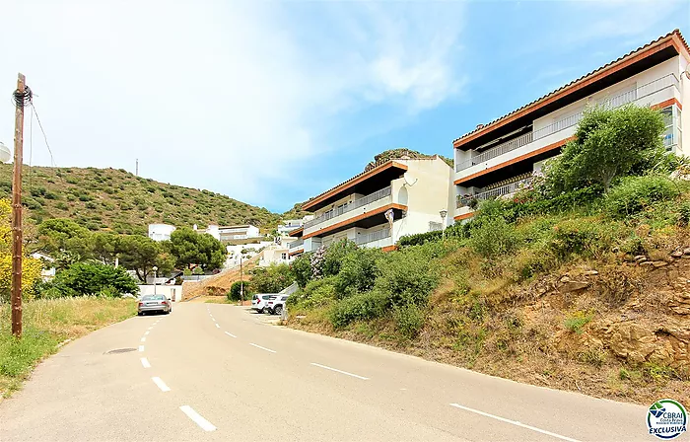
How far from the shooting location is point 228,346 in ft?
44.3

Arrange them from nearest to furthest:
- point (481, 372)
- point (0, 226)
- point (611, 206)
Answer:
point (481, 372), point (611, 206), point (0, 226)

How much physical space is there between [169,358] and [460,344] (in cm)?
785

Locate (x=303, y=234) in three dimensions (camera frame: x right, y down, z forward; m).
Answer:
(-4.34, 1.38, 42.66)

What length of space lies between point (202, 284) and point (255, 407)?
61050 mm

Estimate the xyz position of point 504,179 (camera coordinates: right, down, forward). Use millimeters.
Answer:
(9879, -2600, 25578)

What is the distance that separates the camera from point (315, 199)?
40.7 m

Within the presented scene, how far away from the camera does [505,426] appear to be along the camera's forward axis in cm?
568

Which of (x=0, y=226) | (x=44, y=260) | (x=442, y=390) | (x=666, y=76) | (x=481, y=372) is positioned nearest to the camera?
(x=442, y=390)

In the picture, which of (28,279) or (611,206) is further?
(28,279)

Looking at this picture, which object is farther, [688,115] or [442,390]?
[688,115]

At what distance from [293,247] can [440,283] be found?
33.7m

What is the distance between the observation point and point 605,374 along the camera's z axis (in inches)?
311

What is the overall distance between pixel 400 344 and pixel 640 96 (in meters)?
15.2

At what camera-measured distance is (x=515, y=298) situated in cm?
1111

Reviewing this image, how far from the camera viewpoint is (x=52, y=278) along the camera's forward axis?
3788 cm

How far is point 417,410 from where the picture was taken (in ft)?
20.8

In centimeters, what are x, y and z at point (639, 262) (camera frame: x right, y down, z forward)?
(661, 94, 927)

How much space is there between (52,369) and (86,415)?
5100 mm

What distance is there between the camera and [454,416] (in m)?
6.06

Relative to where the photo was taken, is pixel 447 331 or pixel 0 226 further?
pixel 0 226

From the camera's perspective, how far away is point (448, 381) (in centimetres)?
873

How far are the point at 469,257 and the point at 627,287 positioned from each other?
5.89m
